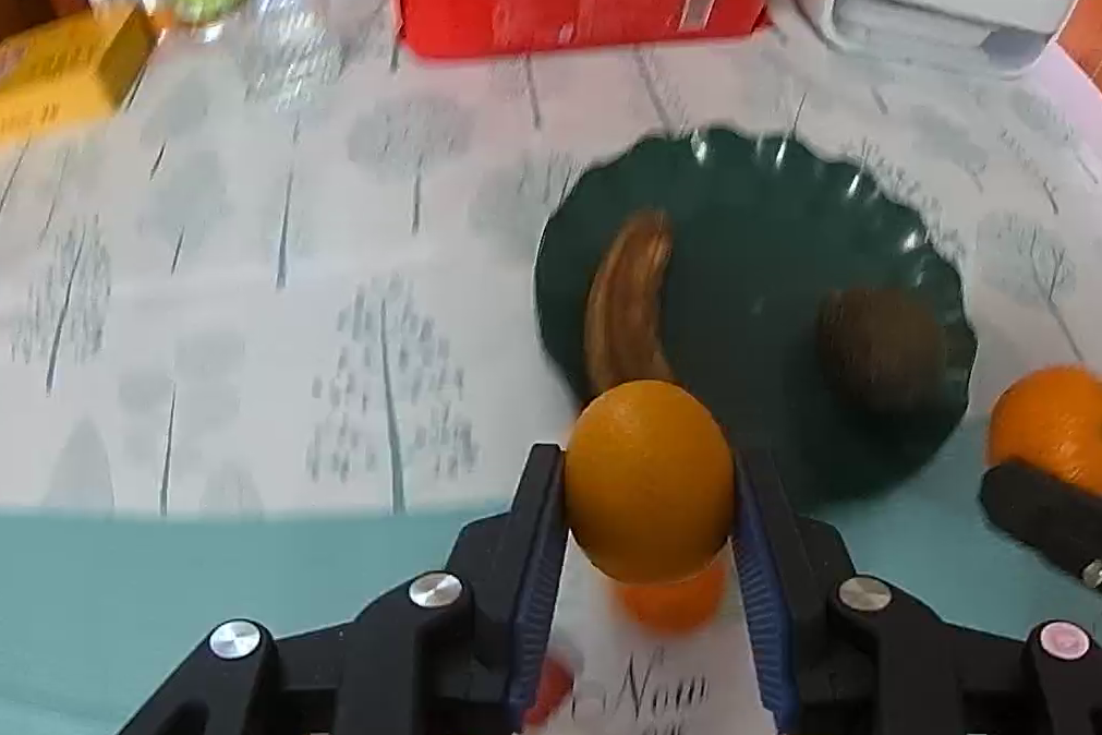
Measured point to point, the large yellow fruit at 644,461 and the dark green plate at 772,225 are 303 mm apart.
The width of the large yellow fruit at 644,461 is 28 mm.
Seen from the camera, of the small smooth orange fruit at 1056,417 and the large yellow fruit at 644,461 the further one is the small smooth orange fruit.
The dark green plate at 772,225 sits 390 mm from the camera.
